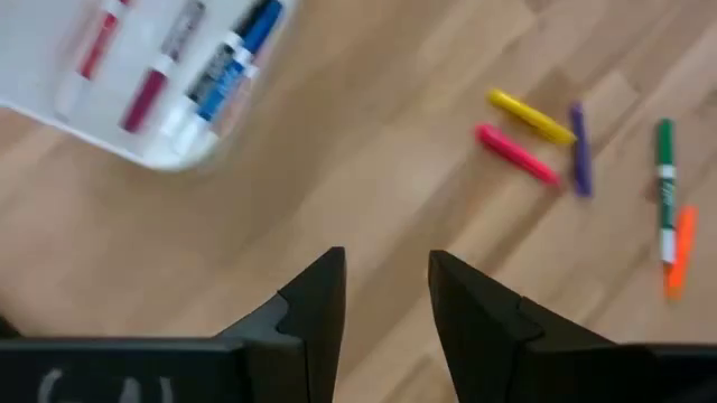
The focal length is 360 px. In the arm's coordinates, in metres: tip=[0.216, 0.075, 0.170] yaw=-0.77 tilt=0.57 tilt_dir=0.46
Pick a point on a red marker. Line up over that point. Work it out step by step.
Red marker: pixel (489, 134)
Spot straight below the gripper: (327, 271)
Gap right in the picture: about 0.133 m
Gap up in the picture: about 0.112 m
Picture right, in the arm's axes = (cos(yaw), sin(yaw)) = (cos(-0.77), sin(-0.77)) = (0.718, -0.696)
Picture up, in the arm's axes = (-sin(yaw), cos(yaw)) = (0.696, 0.718)
Move = gap right * picture right + gap up * picture up = 0.133 * (0.718, -0.696) + 0.112 * (0.696, 0.718) = (0.173, -0.012) m
Goal = tip + move = (0.216, 0.075) + (0.173, -0.012) = (0.389, 0.063) m
Length of the move = sqrt(0.173^2 + (-0.012)^2) = 0.173 m
Lined up before the move (within 0.02 m)? 0.173 >= 0.02, so no
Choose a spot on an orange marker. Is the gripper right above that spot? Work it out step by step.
Orange marker: pixel (688, 214)
Spot straight below the gripper: (327, 271)
Gap right in the picture: about 0.339 m
Gap up in the picture: about 0.051 m
Picture right, in the arm's axes = (cos(yaw), sin(yaw)) = (cos(-0.77), sin(-0.77)) = (0.718, -0.696)
Picture up, in the arm's axes = (-sin(yaw), cos(yaw)) = (0.696, 0.718)
Move = gap right * picture right + gap up * picture up = 0.339 * (0.718, -0.696) + 0.051 * (0.696, 0.718) = (0.279, -0.199) m
Goal = tip + move = (0.216, 0.075) + (0.279, -0.199) = (0.495, -0.124) m
Length of the move = sqrt(0.279^2 + (-0.199)^2) = 0.343 m
Lined up (within 0.02 m)? 0.343 >= 0.02, so no
